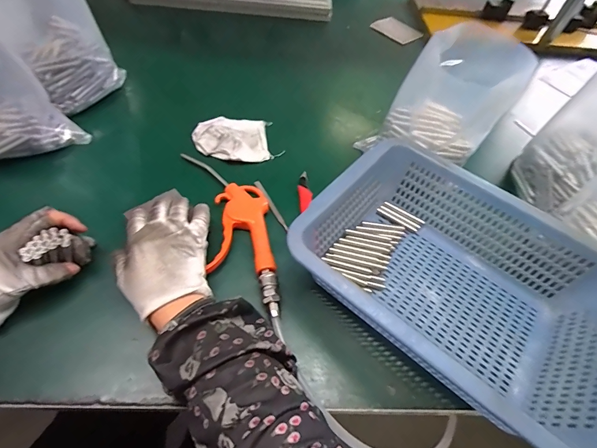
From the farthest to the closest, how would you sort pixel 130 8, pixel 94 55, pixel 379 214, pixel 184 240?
1. pixel 130 8
2. pixel 94 55
3. pixel 379 214
4. pixel 184 240

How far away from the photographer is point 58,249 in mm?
339

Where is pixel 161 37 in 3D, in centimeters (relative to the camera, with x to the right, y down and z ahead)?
(-33.9, -46.4, 80.8)

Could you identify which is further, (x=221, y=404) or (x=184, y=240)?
(x=184, y=240)

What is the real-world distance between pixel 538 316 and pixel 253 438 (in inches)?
13.68

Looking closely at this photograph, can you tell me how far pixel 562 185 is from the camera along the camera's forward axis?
17.33 inches

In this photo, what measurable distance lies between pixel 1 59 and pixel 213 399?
1.464ft

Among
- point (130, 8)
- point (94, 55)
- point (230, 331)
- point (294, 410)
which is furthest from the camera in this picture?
point (130, 8)

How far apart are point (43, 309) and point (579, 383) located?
527 millimetres

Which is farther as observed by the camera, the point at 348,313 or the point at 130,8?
the point at 130,8

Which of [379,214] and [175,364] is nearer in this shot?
[175,364]

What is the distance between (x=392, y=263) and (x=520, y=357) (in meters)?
0.162

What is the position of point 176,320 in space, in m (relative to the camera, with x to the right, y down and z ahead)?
(-0.111, 0.088, 0.307)

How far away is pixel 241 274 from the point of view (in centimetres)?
40.7

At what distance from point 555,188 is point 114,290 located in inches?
23.12

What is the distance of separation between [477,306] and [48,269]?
0.473 meters

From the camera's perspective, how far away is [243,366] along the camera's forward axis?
28.8cm

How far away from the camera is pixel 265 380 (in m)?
0.283

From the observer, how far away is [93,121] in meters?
0.560

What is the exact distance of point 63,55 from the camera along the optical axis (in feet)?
1.571

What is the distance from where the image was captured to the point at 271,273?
37.8 cm

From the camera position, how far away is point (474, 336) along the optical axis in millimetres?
376

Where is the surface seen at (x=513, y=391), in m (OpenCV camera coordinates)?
(0.216, 0.168, 0.342)
